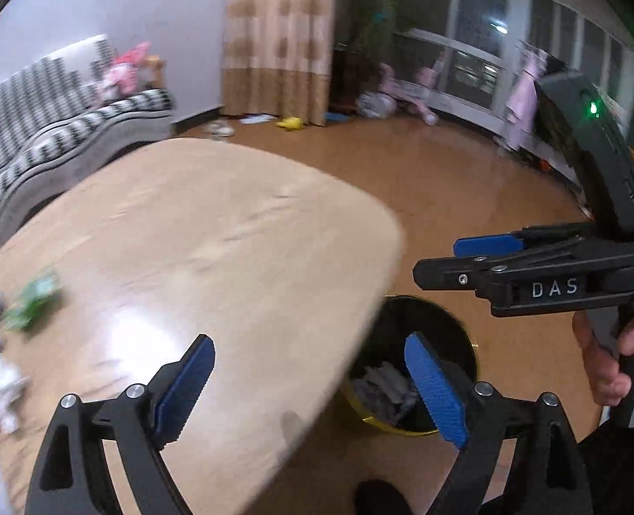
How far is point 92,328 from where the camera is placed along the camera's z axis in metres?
0.155

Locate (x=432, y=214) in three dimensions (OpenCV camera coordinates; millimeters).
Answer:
(524, -197, 1109)

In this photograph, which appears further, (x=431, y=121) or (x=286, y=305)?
(x=431, y=121)

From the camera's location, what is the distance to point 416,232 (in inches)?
39.42

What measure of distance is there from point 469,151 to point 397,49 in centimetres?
127.8

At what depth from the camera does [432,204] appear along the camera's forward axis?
3.832ft

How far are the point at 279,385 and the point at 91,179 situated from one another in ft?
1.563

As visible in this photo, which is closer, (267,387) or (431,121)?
(267,387)

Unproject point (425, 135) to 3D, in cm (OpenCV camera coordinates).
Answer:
(92.7, -103.3, 195.0)

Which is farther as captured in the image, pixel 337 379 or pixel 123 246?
pixel 123 246

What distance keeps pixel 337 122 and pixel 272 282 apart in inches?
80.02

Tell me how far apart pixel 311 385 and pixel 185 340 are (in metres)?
0.094

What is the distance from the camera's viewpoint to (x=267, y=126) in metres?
1.751

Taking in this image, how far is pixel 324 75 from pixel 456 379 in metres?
1.938

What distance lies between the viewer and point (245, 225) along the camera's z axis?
10.03 inches

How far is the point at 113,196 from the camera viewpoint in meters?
0.289

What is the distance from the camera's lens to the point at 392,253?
0.804 ft

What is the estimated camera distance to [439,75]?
7.126ft

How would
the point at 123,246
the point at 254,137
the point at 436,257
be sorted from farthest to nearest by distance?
the point at 254,137 → the point at 436,257 → the point at 123,246

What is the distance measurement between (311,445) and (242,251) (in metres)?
0.484

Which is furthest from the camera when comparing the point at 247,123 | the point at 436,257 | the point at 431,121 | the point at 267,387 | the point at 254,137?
the point at 431,121

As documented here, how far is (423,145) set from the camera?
1759 millimetres

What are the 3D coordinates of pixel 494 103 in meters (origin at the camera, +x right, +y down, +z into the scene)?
(2.006, -1.736, 2.099)
